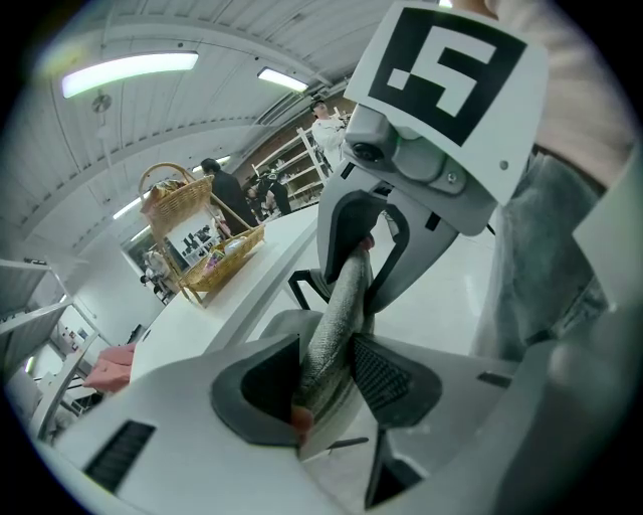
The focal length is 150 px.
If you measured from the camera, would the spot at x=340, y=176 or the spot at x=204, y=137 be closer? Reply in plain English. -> The spot at x=340, y=176 is closest.
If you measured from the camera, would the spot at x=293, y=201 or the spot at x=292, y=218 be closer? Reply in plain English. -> The spot at x=292, y=218 is closest.
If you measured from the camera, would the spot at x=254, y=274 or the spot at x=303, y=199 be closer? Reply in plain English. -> The spot at x=254, y=274 is closest.
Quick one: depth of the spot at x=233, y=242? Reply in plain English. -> Roughly 33.2 cm.
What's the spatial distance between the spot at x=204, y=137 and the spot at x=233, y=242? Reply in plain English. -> Estimated: 410.3 cm.
